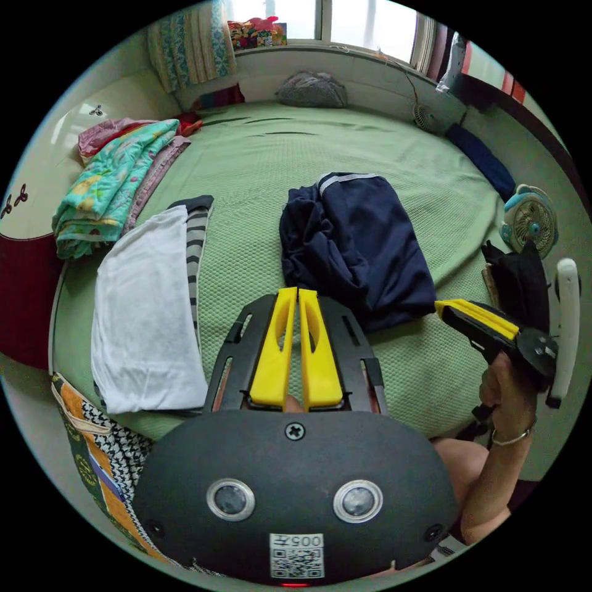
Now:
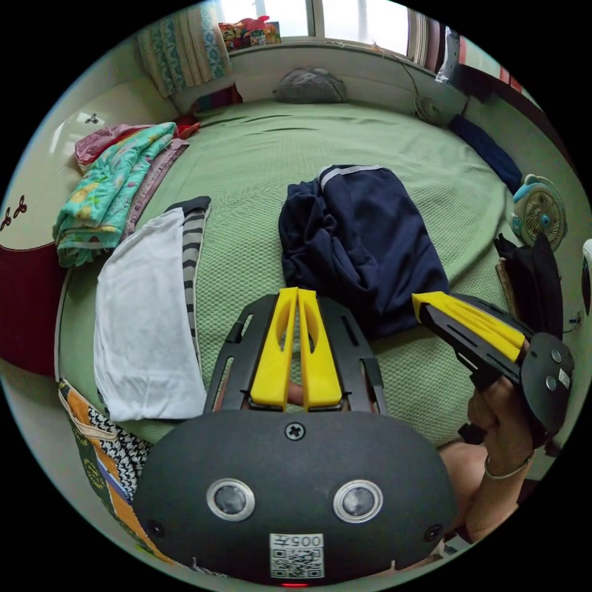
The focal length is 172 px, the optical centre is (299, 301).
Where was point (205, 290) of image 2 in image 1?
[207, 285]
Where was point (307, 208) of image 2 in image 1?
[306, 212]
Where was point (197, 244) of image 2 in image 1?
[200, 241]
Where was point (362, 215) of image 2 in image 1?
[356, 220]
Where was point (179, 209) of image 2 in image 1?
[183, 206]
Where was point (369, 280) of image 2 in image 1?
[360, 279]
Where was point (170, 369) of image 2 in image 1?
[171, 359]
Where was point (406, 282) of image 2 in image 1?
[394, 283]
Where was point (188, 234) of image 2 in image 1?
[191, 231]
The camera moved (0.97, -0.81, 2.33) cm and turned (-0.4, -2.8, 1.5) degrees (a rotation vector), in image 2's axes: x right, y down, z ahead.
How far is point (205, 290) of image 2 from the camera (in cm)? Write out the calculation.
In image 1: (207, 285)
Lens distortion: too large to triangulate
Depth by eye ~ 27.0 cm
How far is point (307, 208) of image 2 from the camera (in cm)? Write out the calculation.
In image 1: (306, 212)
Lens distortion: too large to triangulate
Depth by eye ~ 24.8 cm
